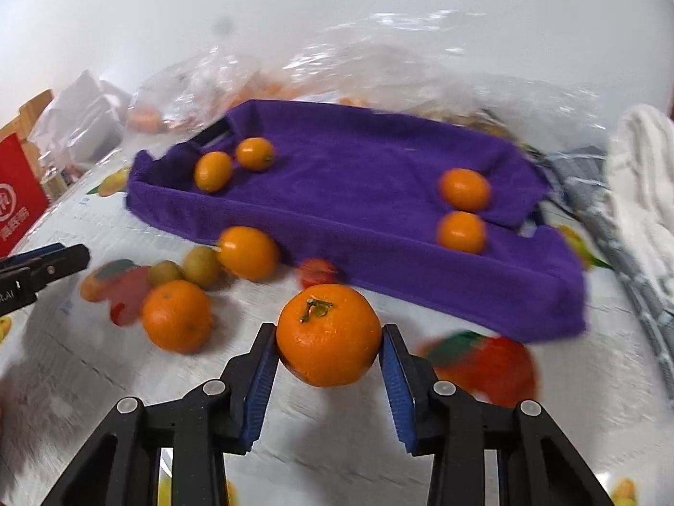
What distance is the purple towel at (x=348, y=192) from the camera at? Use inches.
9.6
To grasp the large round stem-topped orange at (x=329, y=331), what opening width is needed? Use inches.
1.5
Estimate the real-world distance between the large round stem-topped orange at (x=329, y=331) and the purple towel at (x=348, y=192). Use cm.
16.4
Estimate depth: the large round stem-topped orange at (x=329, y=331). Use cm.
10.0
